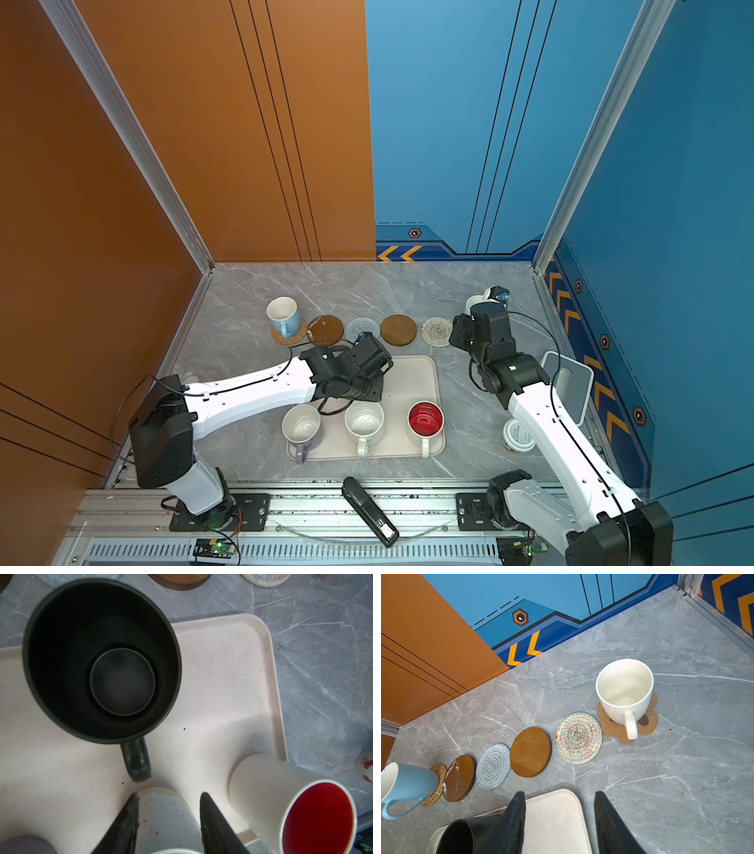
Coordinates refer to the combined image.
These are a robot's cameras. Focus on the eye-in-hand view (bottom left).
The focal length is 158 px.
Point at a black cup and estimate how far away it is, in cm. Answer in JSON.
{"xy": [101, 659], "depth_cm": 16.7}
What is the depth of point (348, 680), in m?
0.25
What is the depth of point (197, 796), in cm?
20.1
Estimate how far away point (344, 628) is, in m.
0.24
